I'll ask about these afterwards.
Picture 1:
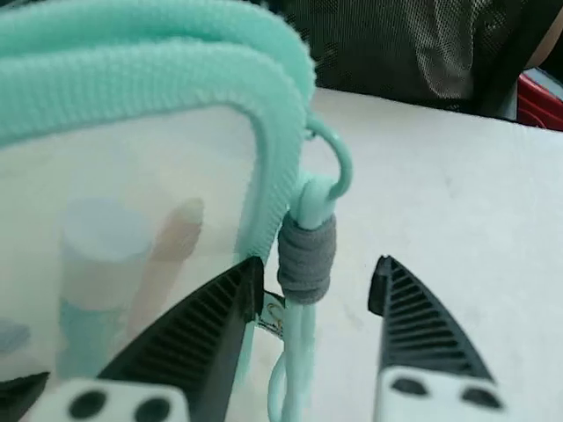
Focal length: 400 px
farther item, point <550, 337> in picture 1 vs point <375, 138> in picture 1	point <375, 138> in picture 1
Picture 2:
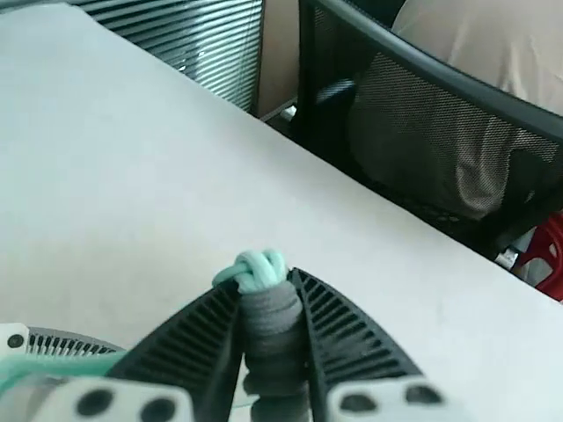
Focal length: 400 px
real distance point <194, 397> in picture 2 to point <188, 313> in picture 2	2.8 centimeters
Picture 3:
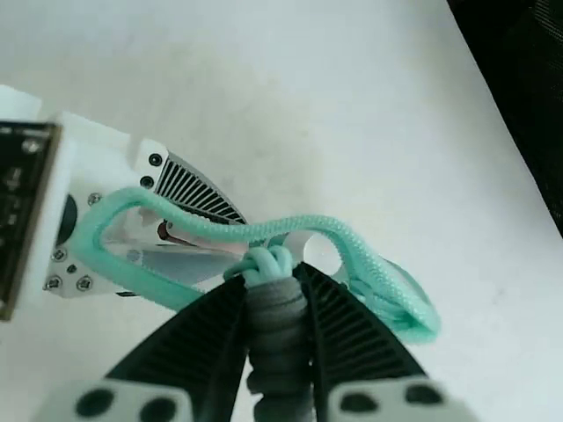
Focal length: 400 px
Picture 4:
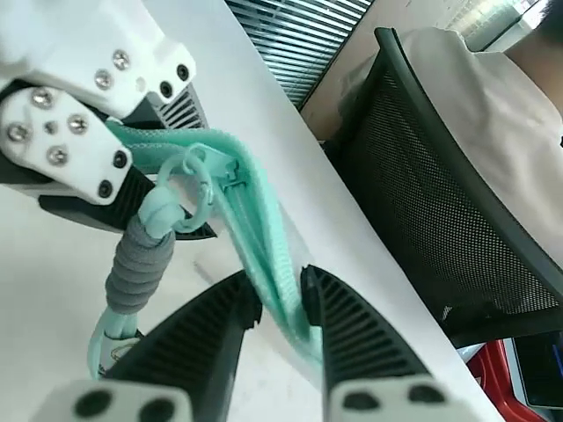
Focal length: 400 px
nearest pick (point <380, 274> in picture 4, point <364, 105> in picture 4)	point <380, 274> in picture 4
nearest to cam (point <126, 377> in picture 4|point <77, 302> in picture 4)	point <126, 377> in picture 4
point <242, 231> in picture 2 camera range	46.0 centimeters
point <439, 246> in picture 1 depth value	32.2 centimeters
